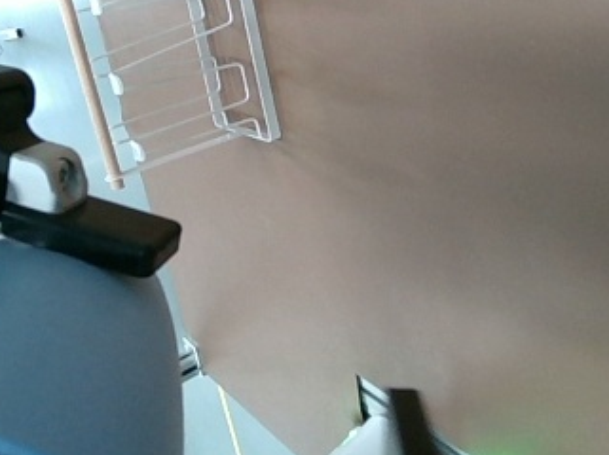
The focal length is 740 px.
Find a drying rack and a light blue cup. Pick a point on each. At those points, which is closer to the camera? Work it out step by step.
Drying rack: pixel (160, 21), depth ≈ 98.8 cm
Light blue cup: pixel (29, 359), depth ≈ 13.2 cm
Comparison: 13.2 < 98.8
Closer to the camera: light blue cup
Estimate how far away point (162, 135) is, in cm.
110.1
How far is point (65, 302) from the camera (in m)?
0.152
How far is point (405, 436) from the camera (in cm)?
13.5
